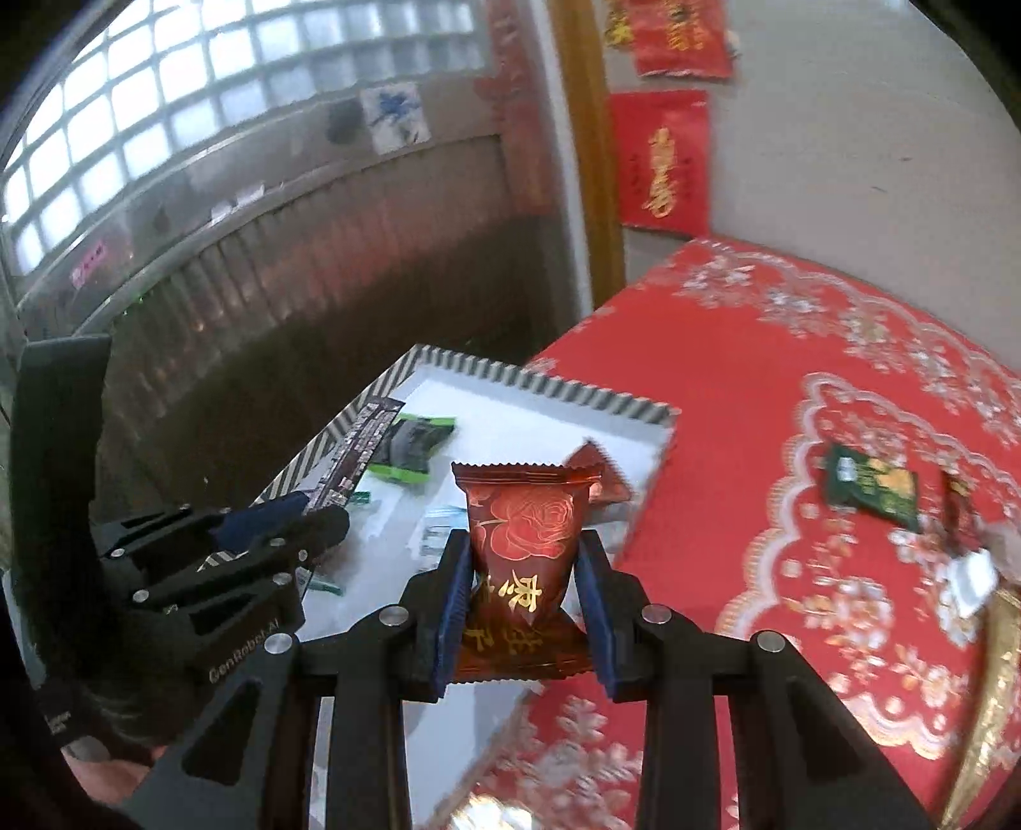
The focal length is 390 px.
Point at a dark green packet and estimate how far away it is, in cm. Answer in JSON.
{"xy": [413, 439], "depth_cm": 25.7}
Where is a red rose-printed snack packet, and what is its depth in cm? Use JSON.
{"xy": [526, 511], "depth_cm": 11.4}
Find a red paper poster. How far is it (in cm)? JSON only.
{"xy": [661, 131], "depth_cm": 46.5}
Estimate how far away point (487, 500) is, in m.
0.119
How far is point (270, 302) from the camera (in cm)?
33.2
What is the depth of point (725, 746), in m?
0.125
